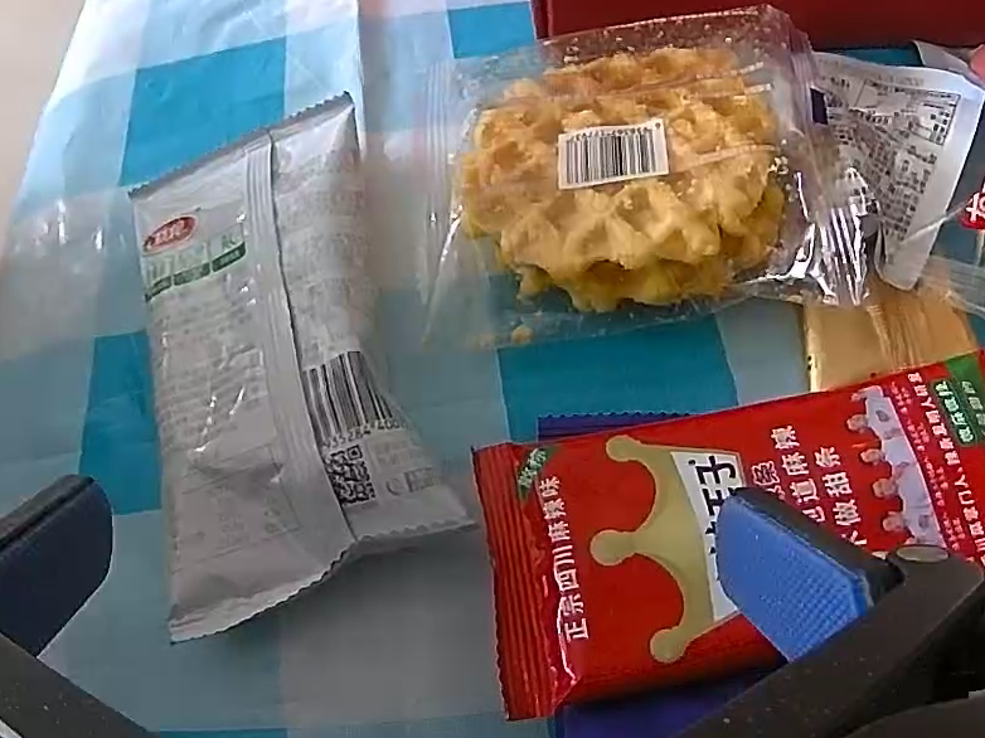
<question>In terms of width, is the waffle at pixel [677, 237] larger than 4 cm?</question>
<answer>yes</answer>
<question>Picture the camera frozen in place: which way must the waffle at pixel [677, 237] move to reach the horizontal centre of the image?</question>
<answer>left</answer>
